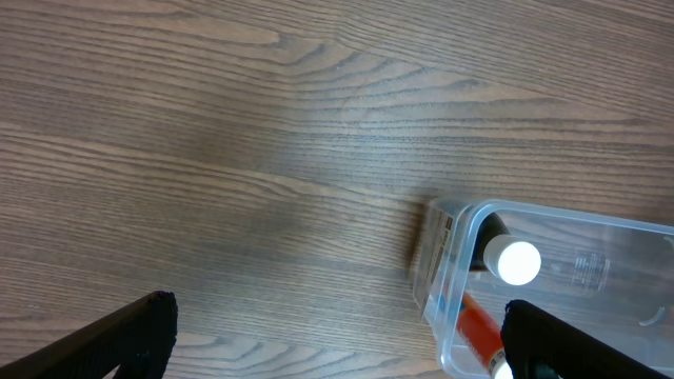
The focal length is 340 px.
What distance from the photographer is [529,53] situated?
0.322m

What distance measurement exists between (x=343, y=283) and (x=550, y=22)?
0.317 m

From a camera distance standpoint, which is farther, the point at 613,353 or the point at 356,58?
the point at 356,58

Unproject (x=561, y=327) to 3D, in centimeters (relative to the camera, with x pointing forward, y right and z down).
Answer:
(7.5, 4.9, 3.0)

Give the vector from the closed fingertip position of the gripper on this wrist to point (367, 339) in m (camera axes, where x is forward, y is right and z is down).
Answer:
(0.244, 0.029, 0.115)

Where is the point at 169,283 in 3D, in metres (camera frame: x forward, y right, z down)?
(0.310, -0.155, 0.085)

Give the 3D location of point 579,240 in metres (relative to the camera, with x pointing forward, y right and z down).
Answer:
(0.353, 0.251, 0.052)

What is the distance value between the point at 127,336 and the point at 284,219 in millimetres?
241

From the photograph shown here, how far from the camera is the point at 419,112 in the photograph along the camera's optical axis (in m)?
0.317

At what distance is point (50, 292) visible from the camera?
0.980 feet

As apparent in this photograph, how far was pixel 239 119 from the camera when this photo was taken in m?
0.299

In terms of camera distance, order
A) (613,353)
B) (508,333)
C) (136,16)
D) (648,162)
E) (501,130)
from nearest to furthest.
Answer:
(613,353) < (508,333) < (136,16) < (501,130) < (648,162)

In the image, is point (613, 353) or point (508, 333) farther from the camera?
point (508, 333)

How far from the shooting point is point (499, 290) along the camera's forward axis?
35.0 cm

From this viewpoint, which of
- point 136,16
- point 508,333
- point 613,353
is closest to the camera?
point 613,353

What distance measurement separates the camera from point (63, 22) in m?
0.274

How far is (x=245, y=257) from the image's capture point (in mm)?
315

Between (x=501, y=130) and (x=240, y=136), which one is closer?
(x=240, y=136)

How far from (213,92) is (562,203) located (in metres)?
0.355

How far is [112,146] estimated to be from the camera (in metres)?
0.290

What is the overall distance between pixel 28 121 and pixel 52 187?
57 mm

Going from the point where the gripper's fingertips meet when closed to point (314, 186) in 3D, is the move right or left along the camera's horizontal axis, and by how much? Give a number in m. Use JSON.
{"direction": "left", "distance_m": 0.022}

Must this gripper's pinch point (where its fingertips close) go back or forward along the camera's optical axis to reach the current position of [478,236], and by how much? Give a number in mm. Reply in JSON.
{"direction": "forward", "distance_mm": 152}

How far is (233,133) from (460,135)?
21.0cm

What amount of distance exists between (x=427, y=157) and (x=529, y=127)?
4.22 inches

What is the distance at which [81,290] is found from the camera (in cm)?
30.2

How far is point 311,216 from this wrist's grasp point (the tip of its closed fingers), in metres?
0.224
